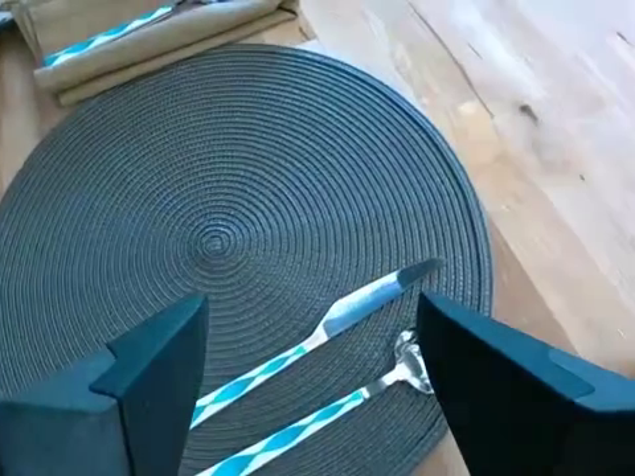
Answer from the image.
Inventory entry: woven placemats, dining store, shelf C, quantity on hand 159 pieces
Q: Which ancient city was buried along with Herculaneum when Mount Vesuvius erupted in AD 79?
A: Pompeii was buried by the eruption of Vesuvius in AD 79.
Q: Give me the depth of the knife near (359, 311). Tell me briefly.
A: It's about 28.3 centimetres away.
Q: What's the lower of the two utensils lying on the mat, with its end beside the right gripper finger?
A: A spoon
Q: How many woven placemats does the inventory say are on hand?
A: 159 pieces
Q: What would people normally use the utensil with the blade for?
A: Cutting or spreading food
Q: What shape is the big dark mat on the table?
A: Round
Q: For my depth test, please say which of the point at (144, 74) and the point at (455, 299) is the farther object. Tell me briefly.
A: Farther: the point at (144, 74)
